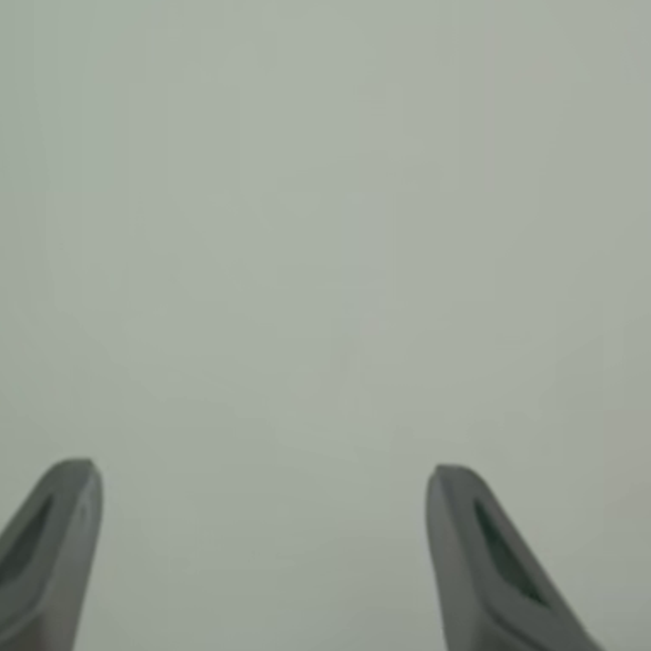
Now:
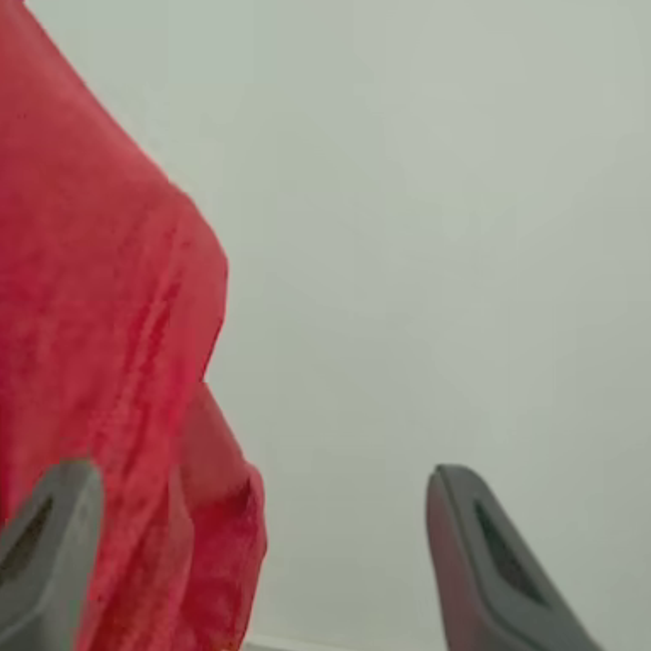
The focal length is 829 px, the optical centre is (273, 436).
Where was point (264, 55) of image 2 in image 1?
out of view
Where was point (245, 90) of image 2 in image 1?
out of view
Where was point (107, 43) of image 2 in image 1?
out of view
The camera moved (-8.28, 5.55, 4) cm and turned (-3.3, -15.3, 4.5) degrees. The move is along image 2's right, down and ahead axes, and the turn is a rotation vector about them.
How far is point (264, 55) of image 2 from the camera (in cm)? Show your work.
In image 1: out of view, so can't triangulate
Depth by eye ≈ 59.3 cm
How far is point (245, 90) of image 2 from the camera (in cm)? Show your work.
In image 1: out of view, so can't triangulate
Depth by eye ≈ 60.9 cm
